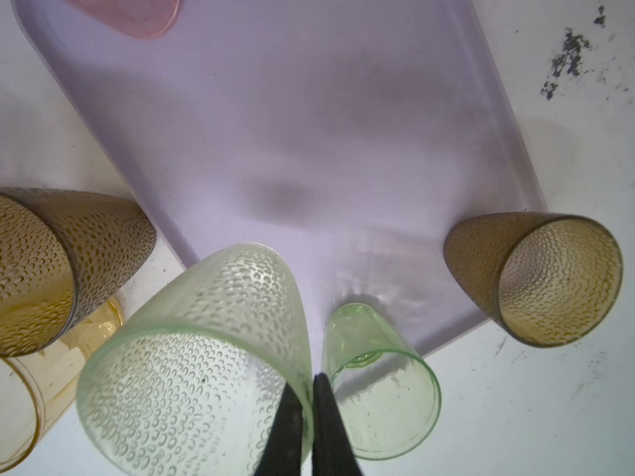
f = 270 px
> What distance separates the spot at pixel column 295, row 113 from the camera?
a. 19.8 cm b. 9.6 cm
a. 19.8 cm
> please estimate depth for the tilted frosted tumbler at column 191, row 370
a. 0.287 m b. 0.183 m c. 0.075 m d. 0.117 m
d. 0.117 m
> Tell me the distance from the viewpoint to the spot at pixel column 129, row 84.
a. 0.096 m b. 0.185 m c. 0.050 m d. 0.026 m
b. 0.185 m
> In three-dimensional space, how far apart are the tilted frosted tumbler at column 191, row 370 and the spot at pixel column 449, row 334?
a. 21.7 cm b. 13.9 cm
a. 21.7 cm
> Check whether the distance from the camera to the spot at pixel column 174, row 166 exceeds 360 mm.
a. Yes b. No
b. No
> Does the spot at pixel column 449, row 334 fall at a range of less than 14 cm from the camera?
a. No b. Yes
a. No
